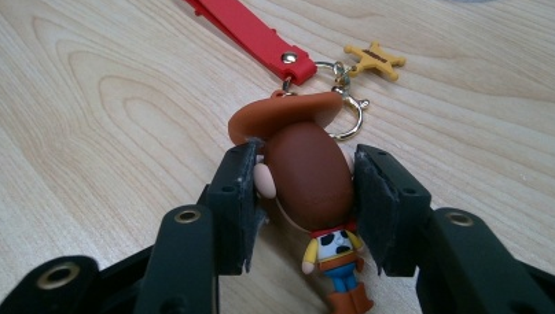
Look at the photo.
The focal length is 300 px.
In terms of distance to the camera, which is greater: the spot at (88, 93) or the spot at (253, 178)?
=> the spot at (88, 93)
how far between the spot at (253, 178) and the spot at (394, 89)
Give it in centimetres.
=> 8.7 cm
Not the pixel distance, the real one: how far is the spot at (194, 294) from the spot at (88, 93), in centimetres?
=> 13.2 cm
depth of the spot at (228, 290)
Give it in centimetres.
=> 9.6 cm
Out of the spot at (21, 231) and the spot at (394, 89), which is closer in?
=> the spot at (21, 231)
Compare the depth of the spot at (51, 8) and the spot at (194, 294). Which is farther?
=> the spot at (51, 8)
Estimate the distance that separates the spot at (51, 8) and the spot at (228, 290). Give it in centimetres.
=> 19.7 cm
